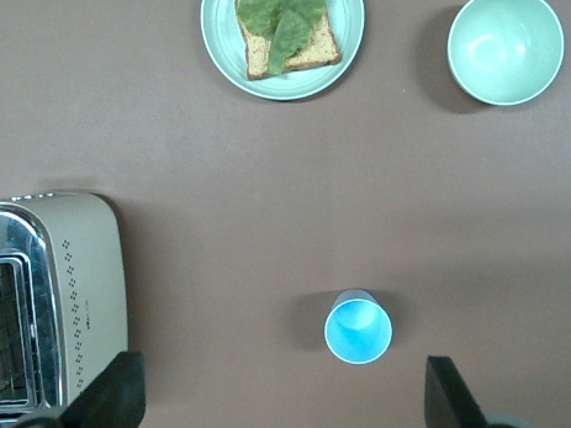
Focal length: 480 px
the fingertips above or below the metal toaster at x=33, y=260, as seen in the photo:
below
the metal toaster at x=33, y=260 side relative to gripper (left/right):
left
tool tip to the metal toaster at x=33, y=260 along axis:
28.5 cm
